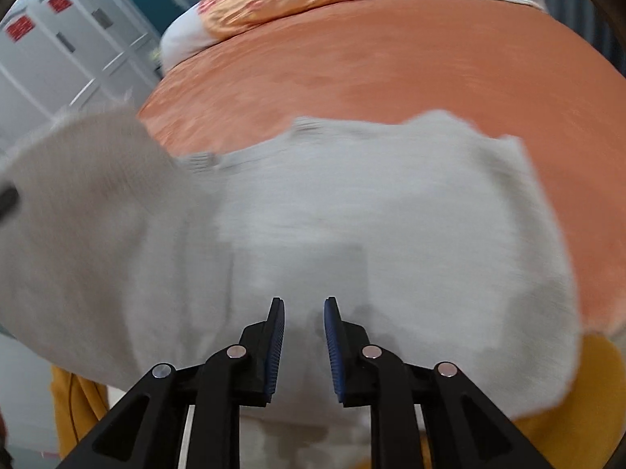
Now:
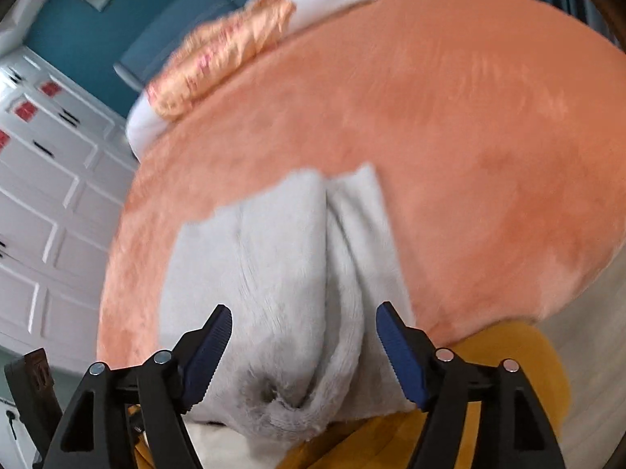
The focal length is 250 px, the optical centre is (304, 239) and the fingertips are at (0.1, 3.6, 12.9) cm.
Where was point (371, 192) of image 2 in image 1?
[527, 168]
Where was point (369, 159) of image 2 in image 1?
[513, 133]
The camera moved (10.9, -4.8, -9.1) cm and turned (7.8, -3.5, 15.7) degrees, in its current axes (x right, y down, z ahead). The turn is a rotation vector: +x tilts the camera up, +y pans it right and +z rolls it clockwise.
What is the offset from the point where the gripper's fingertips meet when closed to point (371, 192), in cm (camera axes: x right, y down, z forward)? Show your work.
Match in image 1: (527, 168)
Lens distortion: too large to triangulate
Depth by eye: about 22.5 cm
Right of the camera: about 6.3 cm
Down from the camera: about -4.4 cm
From the fingertips = (right, down, depth) - fingertips = (6.3, -4.4, 22.5) - (0.1, 3.6, 12.9) = (6.2, -8.0, 9.6) cm
Between the fingers? no
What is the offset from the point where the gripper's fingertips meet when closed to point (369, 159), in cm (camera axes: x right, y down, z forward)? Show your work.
Match in image 1: (513, 133)
Lens distortion: too large to triangulate
Depth by eye: about 27.1 cm
Right of the camera: about 7.5 cm
Down from the camera: about -9.2 cm
From the fingertips = (right, down, depth) - fingertips = (7.5, -9.2, 27.1) - (0.1, 3.6, 12.9) = (7.4, -12.8, 14.2) cm
Between the fingers? no
